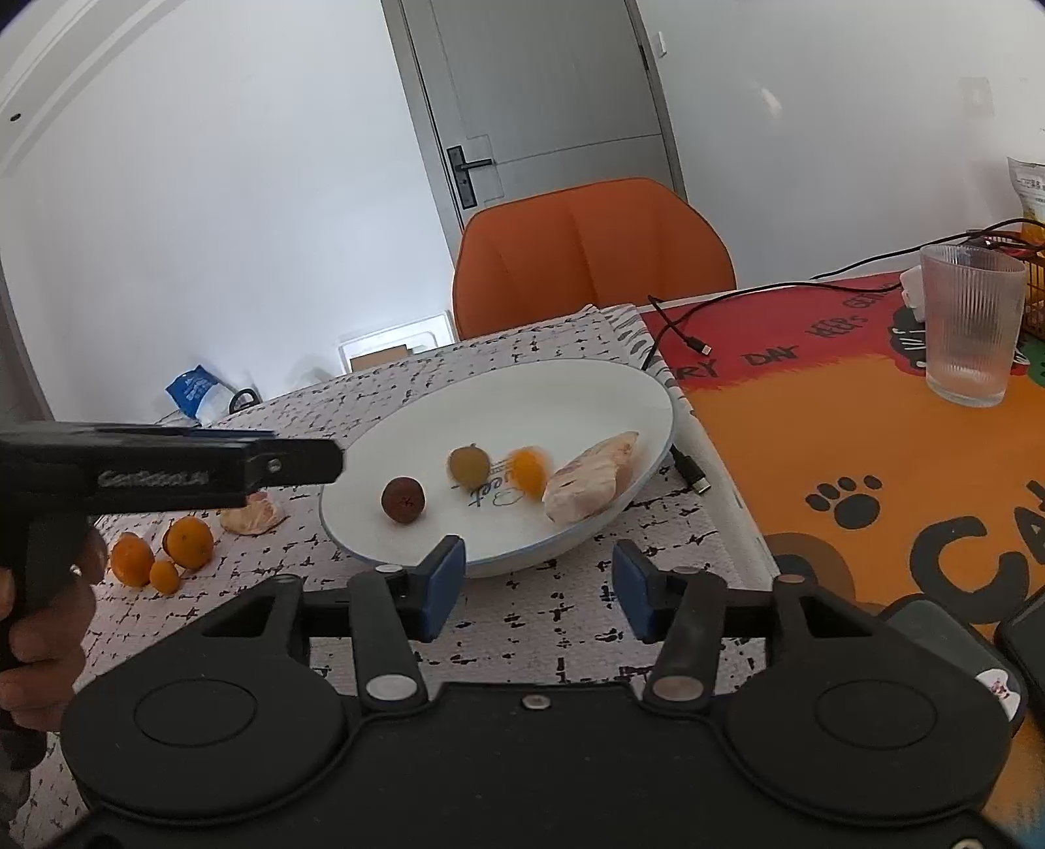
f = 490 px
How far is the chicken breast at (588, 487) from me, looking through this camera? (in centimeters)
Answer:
I'd say 19.0 cm.
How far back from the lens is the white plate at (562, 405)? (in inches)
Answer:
Looks like 13.0 in.
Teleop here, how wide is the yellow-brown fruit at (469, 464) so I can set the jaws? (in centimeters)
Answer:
2.8 cm, roughly.
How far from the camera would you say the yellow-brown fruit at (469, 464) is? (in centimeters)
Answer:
28.7 cm, roughly.
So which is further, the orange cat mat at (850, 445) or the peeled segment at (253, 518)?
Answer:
The peeled segment is the more distant one.
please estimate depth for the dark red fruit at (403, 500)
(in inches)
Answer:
Approximately 10.6 in.
